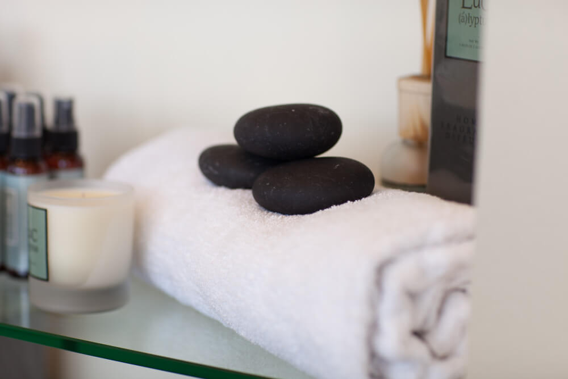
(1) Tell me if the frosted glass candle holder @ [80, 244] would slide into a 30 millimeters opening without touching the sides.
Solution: no
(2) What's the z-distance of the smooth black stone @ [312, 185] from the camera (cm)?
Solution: around 63.0 centimeters
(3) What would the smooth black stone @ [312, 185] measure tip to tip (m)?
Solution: around 0.078 meters
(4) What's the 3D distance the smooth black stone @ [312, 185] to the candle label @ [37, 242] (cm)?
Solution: around 22.1 centimeters
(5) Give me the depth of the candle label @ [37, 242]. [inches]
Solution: around 28.5 inches
